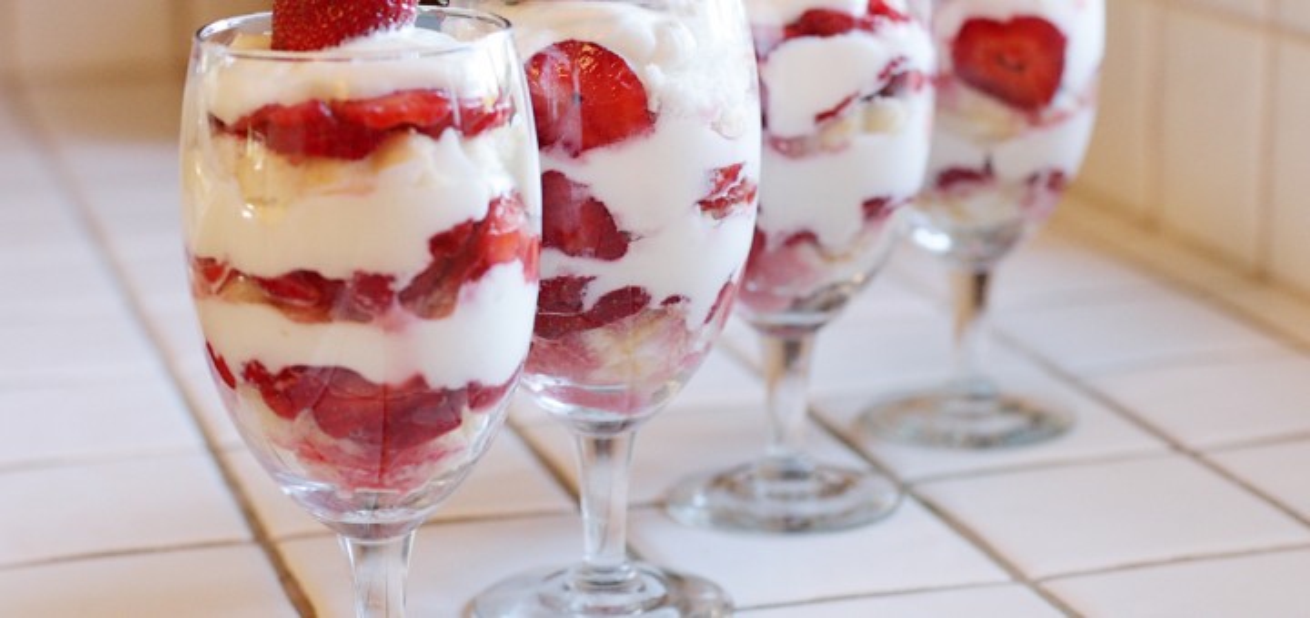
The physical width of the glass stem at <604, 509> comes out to 0.012 m.
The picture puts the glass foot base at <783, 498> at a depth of 0.932 m.
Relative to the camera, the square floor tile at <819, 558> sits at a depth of 0.884 m.
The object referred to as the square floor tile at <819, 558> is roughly 0.104 m long.
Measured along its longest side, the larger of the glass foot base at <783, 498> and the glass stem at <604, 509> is the glass foot base.
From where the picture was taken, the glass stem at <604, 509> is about 0.844 m away.
